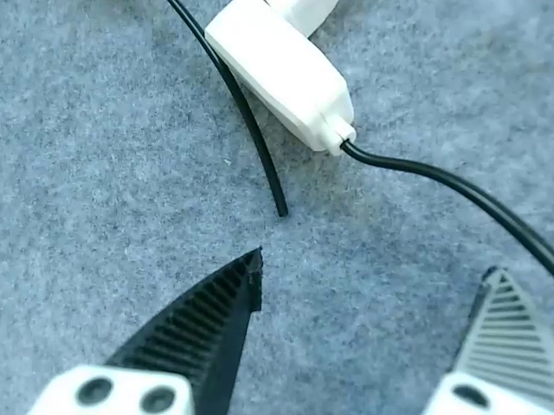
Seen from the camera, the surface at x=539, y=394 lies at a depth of 7.4 centimeters.
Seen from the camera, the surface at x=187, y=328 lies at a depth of 9.4 centimeters.
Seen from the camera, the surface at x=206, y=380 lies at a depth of 8.3 centimeters.
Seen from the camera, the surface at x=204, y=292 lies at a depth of 10.6 centimeters.
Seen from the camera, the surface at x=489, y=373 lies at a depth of 8.0 centimeters.
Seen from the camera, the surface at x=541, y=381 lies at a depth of 7.7 centimeters.
